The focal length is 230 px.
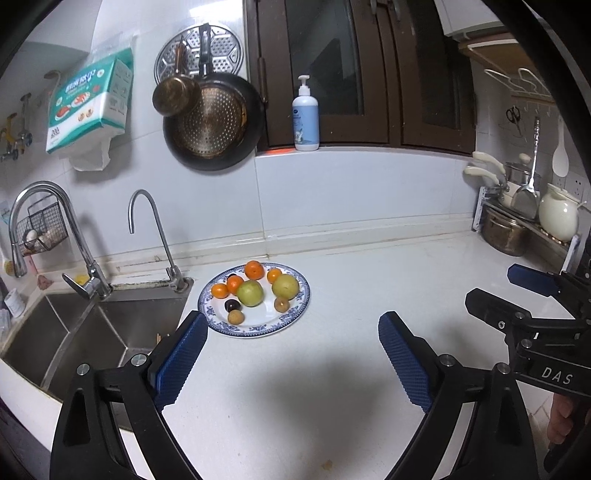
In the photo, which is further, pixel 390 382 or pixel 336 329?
pixel 336 329

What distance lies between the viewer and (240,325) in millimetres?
368

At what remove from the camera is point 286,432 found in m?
0.21

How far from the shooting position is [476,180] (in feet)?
1.83

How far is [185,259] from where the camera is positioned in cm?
56.2

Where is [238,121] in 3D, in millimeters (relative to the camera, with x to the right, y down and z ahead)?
(-110, -260, 395)

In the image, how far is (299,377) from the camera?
282 mm

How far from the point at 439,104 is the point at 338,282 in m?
0.65

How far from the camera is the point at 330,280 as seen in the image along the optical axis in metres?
0.47

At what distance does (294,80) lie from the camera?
461 millimetres

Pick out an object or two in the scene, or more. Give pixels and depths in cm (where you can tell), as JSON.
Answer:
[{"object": "white bench", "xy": [332, 388], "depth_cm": 26.1}, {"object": "blue-and-white plate", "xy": [293, 315], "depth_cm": 37.5}, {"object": "dark plum", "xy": [232, 305], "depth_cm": 39.2}, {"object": "steel sink", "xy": [92, 333]}]

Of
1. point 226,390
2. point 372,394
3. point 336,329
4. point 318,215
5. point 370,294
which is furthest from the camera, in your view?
point 318,215

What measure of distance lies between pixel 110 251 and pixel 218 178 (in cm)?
42.6

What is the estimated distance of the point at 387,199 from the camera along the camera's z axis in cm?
56.3

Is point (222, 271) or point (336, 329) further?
point (222, 271)

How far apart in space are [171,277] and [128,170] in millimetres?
299

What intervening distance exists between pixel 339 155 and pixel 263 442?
1.846ft

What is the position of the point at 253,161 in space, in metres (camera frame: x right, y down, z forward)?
(-0.089, -0.203, 0.481)
